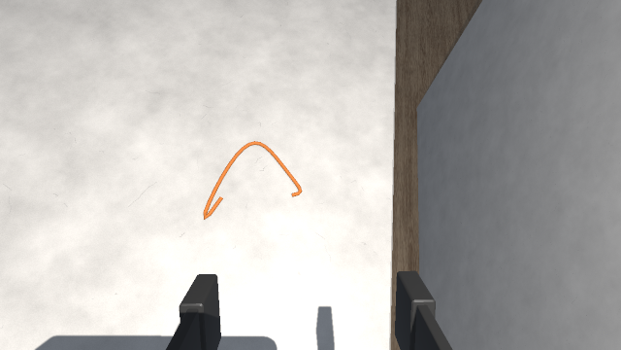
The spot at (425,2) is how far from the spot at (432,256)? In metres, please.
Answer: I'd say 1.268 metres.
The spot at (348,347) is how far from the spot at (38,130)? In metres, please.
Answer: I'd say 0.388 metres.
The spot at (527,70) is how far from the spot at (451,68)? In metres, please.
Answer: I'd say 0.453 metres.
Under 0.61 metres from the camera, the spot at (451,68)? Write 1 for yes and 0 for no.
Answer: 0
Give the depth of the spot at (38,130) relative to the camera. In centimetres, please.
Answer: Depth: 43.5 centimetres.
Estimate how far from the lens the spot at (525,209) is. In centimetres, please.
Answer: It's about 80.8 centimetres away.
